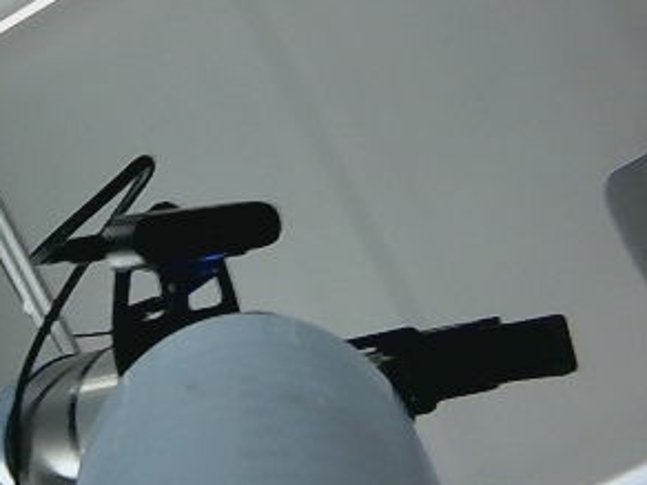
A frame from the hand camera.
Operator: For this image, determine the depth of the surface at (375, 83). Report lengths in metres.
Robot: 2.544 m.
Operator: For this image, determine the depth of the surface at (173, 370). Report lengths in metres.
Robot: 0.175 m.
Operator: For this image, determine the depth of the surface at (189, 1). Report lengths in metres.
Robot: 2.542 m.
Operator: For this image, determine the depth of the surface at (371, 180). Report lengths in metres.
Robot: 2.572 m.
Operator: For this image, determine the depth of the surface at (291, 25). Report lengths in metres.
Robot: 2.538 m.
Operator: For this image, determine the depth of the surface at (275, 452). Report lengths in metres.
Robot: 0.146 m.
